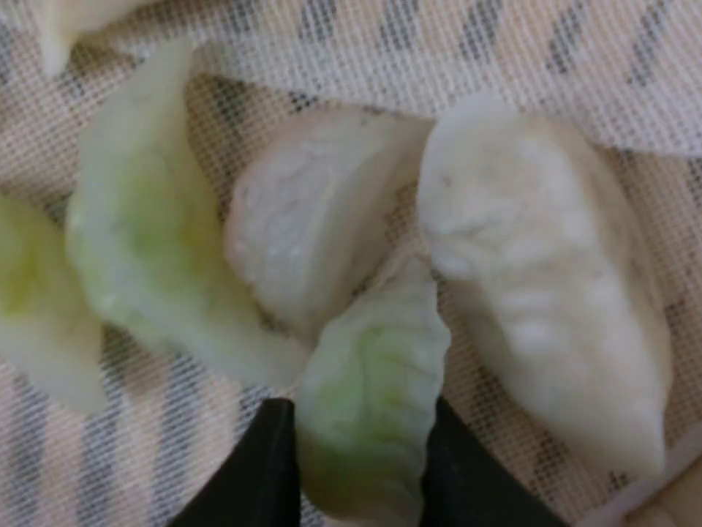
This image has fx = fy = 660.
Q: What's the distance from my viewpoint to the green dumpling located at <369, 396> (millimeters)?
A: It's 94 mm away.
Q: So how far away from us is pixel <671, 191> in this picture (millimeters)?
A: 119 mm.
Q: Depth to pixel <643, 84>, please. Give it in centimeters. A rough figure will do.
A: Pixel <643, 84> sits about 11 cm away.
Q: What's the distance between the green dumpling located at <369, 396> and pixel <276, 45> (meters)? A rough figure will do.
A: Approximately 0.06 m.
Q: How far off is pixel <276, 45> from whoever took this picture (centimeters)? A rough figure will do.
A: Pixel <276, 45> sits about 11 cm away.
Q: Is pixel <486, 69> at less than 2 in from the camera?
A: No
